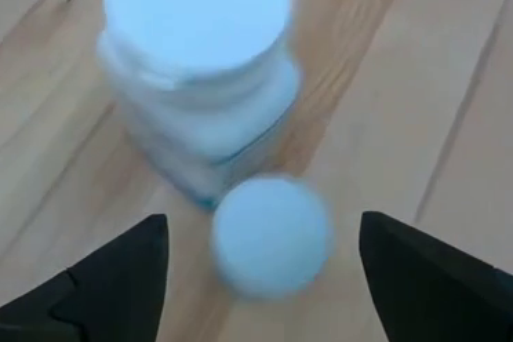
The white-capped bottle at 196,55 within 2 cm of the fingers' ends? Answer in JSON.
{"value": false}
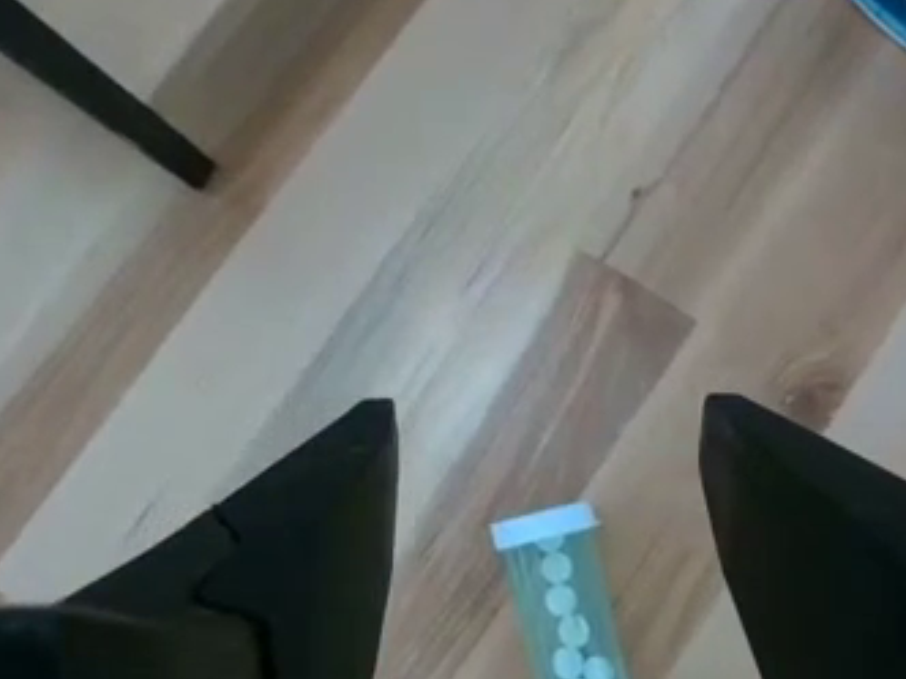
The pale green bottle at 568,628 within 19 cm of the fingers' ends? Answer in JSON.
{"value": true}
